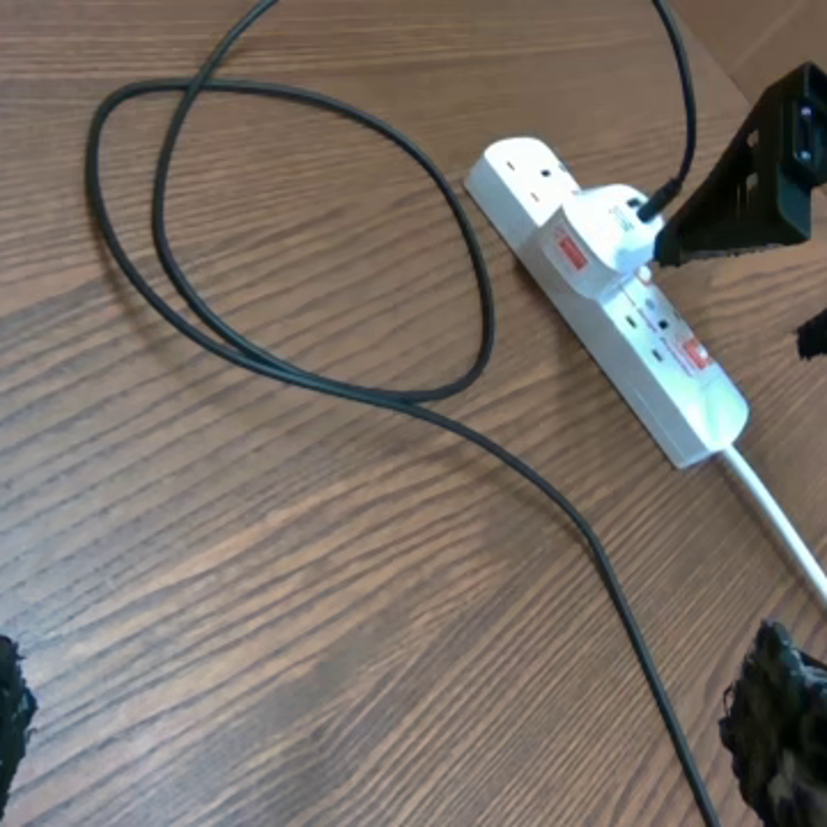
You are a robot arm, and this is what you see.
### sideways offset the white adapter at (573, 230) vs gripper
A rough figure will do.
The arm's lateral step to align the jaws with the white adapter at (573, 230) is 88 millimetres right.

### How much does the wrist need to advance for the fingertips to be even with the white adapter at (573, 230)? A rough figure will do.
Ignoring sideways offset, the white adapter at (573, 230) is ahead of the fingertips along the approach axis by 301 millimetres.

